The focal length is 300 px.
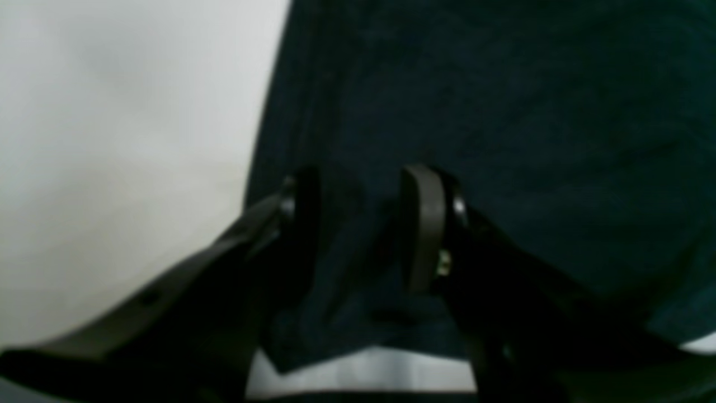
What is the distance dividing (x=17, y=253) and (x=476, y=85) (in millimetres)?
200

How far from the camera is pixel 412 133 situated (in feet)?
0.421

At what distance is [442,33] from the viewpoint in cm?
12.7

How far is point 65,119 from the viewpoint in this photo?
11.6 centimetres

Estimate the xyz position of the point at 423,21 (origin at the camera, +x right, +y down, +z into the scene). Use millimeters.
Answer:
(25, -76, 126)

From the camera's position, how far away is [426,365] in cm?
13.9

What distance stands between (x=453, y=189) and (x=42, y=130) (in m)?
0.155

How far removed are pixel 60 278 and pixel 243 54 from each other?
0.116 metres

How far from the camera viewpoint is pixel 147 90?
0.118m

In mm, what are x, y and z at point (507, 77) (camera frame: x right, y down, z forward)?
(62, -55, 131)

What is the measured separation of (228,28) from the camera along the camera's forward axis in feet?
0.387

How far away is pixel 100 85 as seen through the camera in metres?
0.116

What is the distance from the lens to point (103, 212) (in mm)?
120

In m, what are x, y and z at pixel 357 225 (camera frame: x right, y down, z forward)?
(-0.002, 0.008, 0.117)

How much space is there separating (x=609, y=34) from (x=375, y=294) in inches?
6.10

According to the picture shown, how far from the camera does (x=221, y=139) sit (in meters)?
0.122

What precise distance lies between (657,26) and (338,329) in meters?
0.196

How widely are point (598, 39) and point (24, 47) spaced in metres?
0.235
